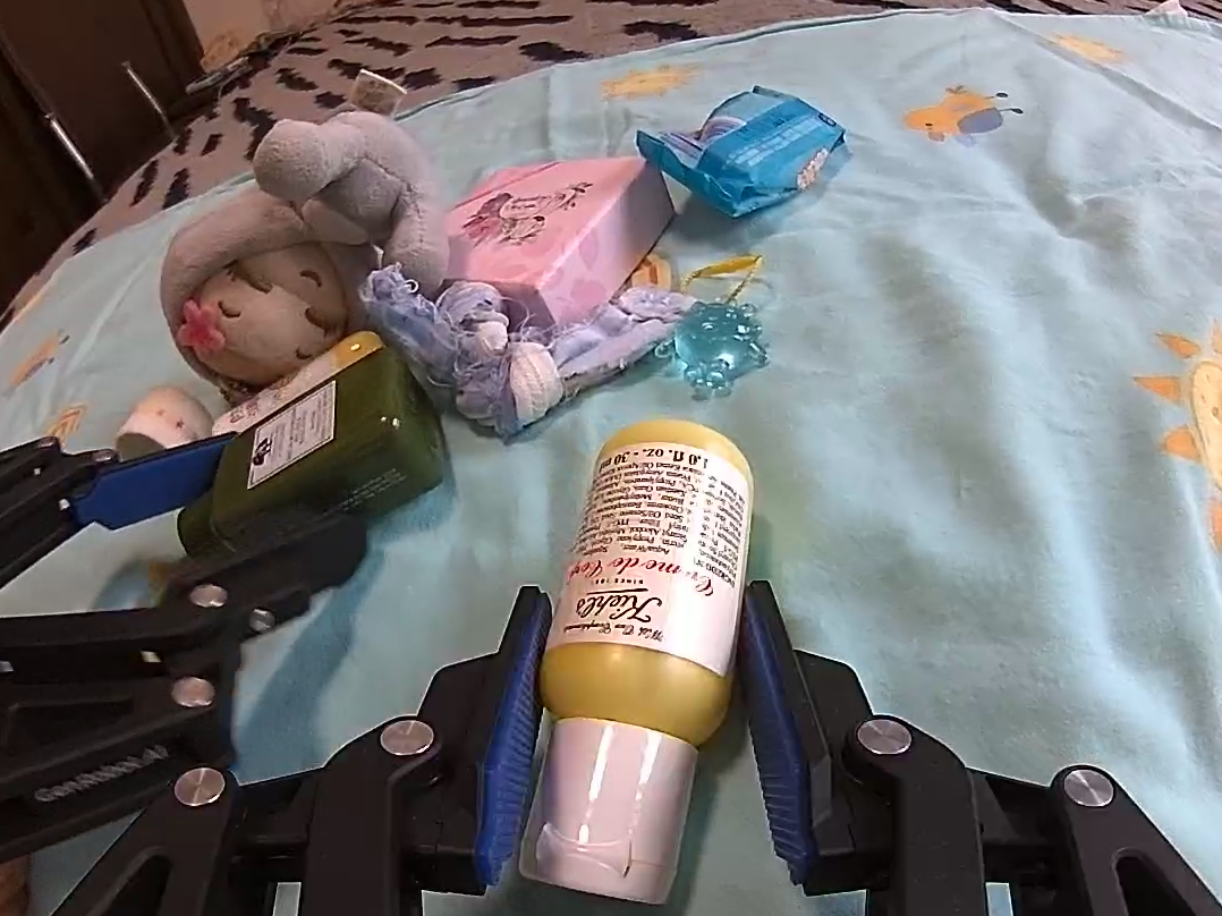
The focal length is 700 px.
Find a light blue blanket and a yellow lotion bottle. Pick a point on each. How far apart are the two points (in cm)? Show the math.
Light blue blanket: at (1138, 425), depth ≈ 12.5 cm
Yellow lotion bottle: at (635, 676), depth ≈ 9.4 cm
Gap in the image plane ≈ 11.7 cm
Depth gap = 12.5 - 9.4 = 3.1 cm
Distance = √(gap in the image plane² + depth gap²) = √(11.7² + 3.1²) = 12.1 cm
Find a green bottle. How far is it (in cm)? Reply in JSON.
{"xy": [357, 446], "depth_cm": 15.6}
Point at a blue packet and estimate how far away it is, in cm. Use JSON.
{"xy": [761, 149], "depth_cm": 21.2}
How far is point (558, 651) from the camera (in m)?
0.10
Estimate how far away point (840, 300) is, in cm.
18.2
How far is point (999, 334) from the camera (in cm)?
15.6
